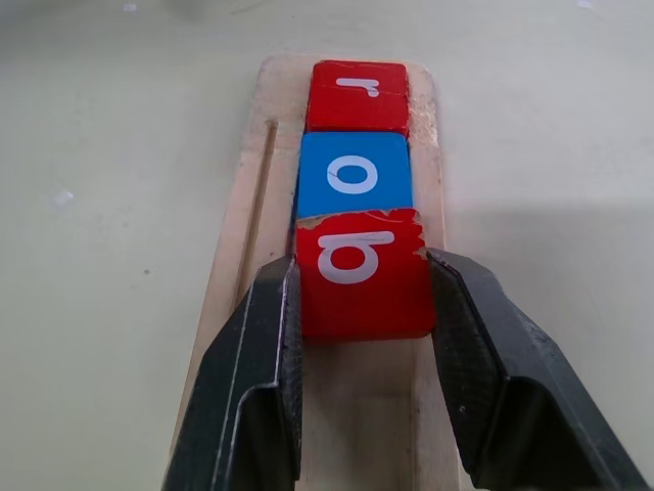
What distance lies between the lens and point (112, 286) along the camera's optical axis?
108 millimetres

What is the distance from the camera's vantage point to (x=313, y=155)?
0.118 metres

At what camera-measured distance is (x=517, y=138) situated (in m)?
0.130

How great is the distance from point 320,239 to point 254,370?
4.5cm

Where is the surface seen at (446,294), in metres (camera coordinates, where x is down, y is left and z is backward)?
(0.010, -0.025, -0.082)

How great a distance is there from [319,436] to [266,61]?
0.412ft

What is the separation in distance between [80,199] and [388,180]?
0.093 metres

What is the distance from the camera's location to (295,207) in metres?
0.117

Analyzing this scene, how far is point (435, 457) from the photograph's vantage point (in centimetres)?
8.4

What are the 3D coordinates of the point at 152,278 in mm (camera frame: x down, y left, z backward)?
(9, 46, -108)

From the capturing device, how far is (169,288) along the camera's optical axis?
0.351 ft

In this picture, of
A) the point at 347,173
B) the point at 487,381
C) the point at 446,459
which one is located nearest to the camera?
the point at 487,381

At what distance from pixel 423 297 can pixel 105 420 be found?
7.8 centimetres

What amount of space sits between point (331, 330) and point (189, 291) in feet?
0.137

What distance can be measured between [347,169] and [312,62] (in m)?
0.054

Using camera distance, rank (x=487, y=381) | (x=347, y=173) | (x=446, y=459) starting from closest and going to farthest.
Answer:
(x=487, y=381), (x=446, y=459), (x=347, y=173)

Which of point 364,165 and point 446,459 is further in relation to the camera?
point 364,165

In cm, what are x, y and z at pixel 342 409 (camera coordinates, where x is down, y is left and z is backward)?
(3.7, -0.5, -9.1)

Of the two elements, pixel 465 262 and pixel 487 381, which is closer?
pixel 487 381

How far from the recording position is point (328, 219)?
10.2cm

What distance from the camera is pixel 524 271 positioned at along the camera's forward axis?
10.8 cm

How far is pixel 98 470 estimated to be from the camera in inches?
3.40

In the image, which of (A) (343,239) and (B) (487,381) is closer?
(B) (487,381)
